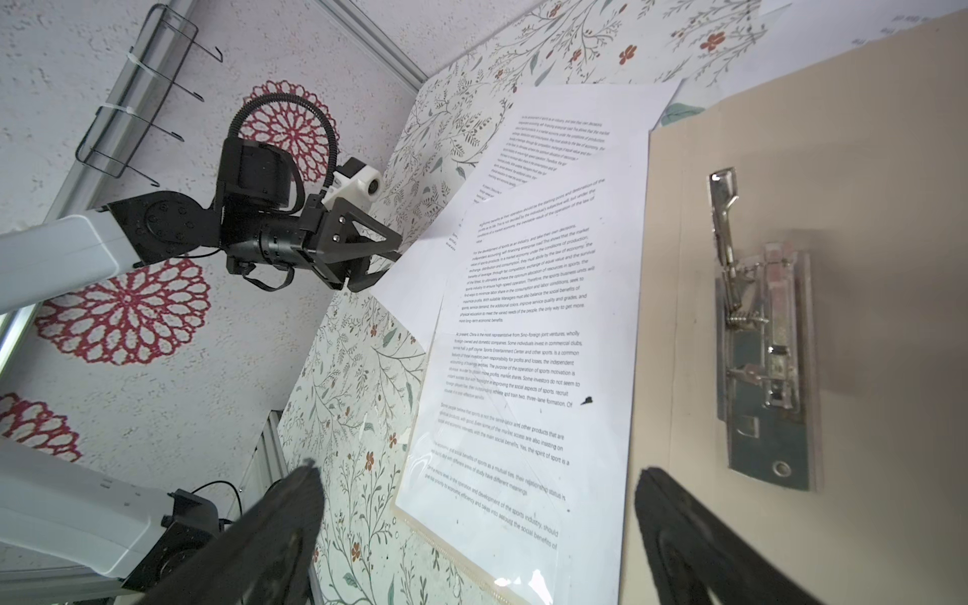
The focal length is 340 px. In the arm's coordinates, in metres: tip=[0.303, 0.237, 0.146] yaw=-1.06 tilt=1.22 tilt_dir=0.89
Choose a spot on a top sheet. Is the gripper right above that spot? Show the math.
Top sheet: at (528, 340)
Spot straight below the gripper: (659, 505)
Error right in the image: about -0.068 m
Error up in the image: about 0.109 m
Image right, in the arm's axes = (cos(yaw), sin(yaw)) = (cos(-1.06), sin(-1.06)) = (0.489, -0.872)
Image up, in the arm's axes = (-sin(yaw), cos(yaw)) = (0.872, 0.489)
Move = error right * image right + error up * image up = -0.068 * (0.489, -0.872) + 0.109 * (0.872, 0.489) = (0.062, 0.113) m
Goal = tip + move = (0.303, 0.237) + (0.062, 0.113) = (0.365, 0.350) m
Length of the move = sqrt(0.062^2 + 0.113^2) = 0.129 m
Lined up (within 0.02 m)? 0.129 >= 0.02, so no
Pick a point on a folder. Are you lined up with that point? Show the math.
Folder: at (864, 131)
Spot straight below the gripper: (659, 505)
Error right in the image: about 0.140 m
Error up in the image: about 0.138 m
Image right, in the arm's axes = (cos(yaw), sin(yaw)) = (cos(-1.06), sin(-1.06)) = (0.489, -0.872)
Image up, in the arm's axes = (-sin(yaw), cos(yaw)) = (0.872, 0.489)
Move = error right * image right + error up * image up = 0.140 * (0.489, -0.872) + 0.138 * (0.872, 0.489) = (0.189, -0.055) m
Goal = tip + move = (0.303, 0.237) + (0.189, -0.055) = (0.492, 0.182) m
Length of the move = sqrt(0.189^2 + (-0.055)^2) = 0.197 m
Lined up (within 0.02 m)? 0.197 >= 0.02, so no
